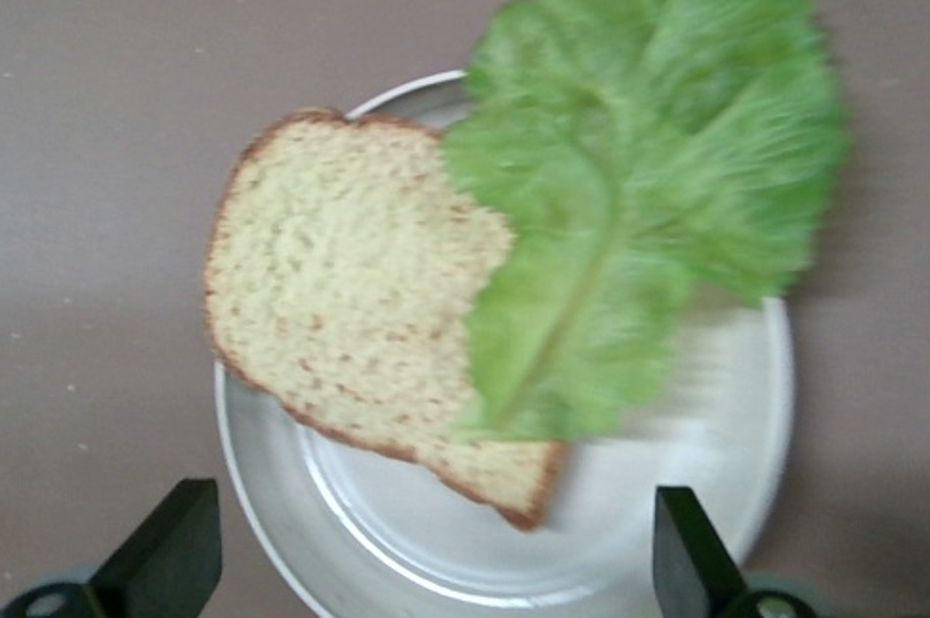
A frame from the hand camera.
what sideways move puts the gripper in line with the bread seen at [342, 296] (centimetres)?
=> left by 3.8 cm
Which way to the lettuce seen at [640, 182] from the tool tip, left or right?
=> right
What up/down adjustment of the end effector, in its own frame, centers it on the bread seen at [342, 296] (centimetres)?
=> up by 2.8 cm
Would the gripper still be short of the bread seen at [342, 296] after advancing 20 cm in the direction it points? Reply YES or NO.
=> NO
